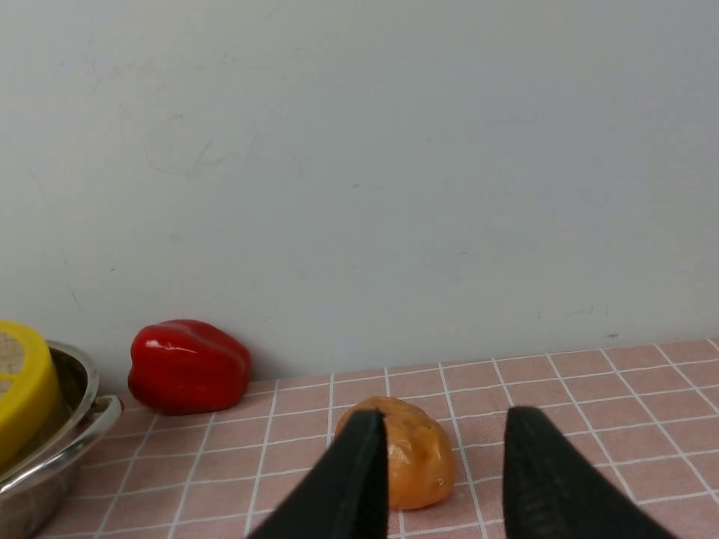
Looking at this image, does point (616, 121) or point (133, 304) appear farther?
point (133, 304)

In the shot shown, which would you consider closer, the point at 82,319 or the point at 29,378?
the point at 29,378

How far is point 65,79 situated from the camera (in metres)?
0.55

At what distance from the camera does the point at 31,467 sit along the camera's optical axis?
396 mm

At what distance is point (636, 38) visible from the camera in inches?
19.98

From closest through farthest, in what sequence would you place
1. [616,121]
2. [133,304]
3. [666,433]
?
[666,433]
[616,121]
[133,304]

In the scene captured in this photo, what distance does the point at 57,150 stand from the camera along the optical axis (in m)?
0.56

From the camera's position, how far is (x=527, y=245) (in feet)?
1.87

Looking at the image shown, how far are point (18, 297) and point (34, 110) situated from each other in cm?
16.0

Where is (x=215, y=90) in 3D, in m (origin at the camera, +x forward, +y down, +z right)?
(0.542, -0.138, -0.110)

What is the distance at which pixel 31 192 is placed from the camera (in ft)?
1.89

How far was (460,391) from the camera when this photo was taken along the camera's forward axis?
21.82 inches

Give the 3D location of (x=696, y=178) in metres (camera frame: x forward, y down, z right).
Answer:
(0.544, -0.076, 0.279)

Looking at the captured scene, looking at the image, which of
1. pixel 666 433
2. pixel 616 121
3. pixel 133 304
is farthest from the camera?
pixel 133 304

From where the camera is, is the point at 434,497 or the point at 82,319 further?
the point at 82,319

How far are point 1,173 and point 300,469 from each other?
1.102 feet

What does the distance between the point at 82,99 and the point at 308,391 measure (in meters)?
0.29

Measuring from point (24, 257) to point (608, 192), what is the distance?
1.601 ft

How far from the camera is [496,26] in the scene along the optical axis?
1.675ft

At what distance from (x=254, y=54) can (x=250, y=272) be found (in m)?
0.18

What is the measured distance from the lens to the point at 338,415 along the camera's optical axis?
55.0 cm

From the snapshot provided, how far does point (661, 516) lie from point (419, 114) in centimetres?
33.5

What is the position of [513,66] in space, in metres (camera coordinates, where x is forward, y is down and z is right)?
(0.520, -0.157, 0.119)
